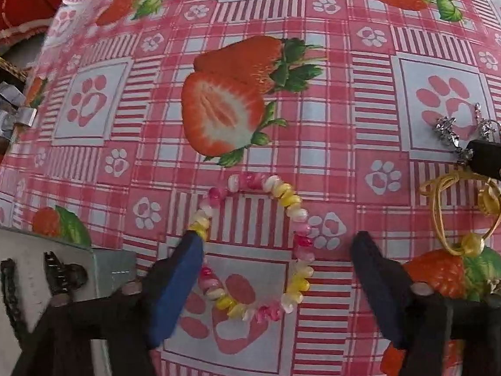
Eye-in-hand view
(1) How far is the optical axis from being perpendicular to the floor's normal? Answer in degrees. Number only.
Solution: 74
